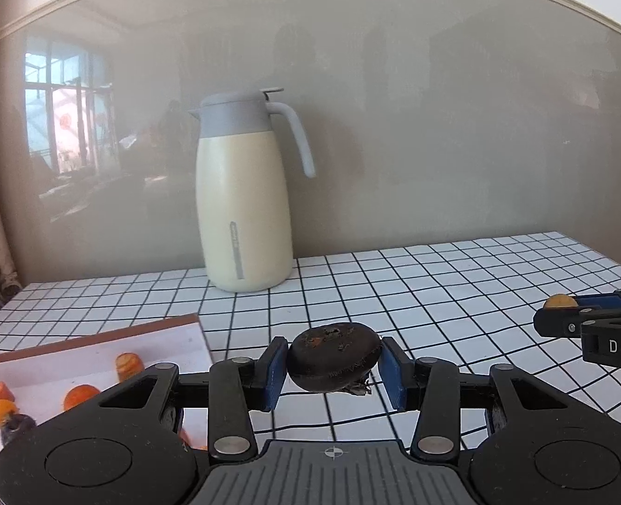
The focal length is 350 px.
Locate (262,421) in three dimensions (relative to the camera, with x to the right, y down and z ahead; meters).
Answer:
(-0.041, 0.139, 0.263)

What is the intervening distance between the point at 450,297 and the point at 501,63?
0.474 meters

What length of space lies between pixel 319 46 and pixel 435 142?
10.39 inches

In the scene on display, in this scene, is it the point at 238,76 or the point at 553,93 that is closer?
the point at 238,76

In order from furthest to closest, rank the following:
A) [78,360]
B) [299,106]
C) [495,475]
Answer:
[299,106]
[78,360]
[495,475]

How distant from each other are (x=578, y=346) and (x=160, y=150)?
0.664 metres

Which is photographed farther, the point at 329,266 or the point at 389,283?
the point at 329,266

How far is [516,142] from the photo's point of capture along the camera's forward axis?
1.909 feet

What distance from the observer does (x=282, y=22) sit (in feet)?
1.584

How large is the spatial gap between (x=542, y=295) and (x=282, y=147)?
458 millimetres

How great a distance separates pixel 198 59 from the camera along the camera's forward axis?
1.610 ft

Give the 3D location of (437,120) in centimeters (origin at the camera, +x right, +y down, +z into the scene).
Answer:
(22.2, -23.7, 56.0)

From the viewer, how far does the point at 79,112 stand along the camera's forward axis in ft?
1.612

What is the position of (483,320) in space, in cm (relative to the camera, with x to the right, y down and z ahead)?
(20.5, 8.0, 37.2)

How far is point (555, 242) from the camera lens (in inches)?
22.81

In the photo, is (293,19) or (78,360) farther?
(293,19)

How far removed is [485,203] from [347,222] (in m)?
0.281

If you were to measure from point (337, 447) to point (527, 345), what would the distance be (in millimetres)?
346

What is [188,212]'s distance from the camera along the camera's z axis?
1.886ft

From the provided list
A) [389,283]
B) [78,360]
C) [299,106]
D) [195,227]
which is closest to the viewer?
[78,360]

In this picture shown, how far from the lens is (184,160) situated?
546mm

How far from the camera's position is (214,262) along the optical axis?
1.549ft

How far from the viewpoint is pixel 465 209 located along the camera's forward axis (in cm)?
62.0
